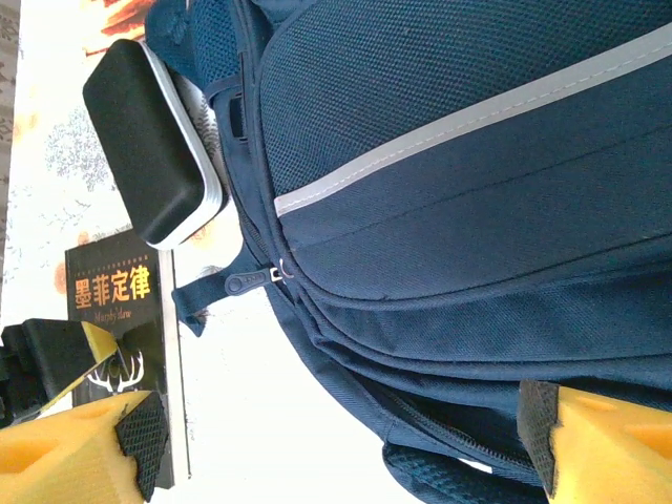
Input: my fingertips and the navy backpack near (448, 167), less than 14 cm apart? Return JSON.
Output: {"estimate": true}
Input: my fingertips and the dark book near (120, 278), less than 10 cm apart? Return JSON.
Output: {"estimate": false}
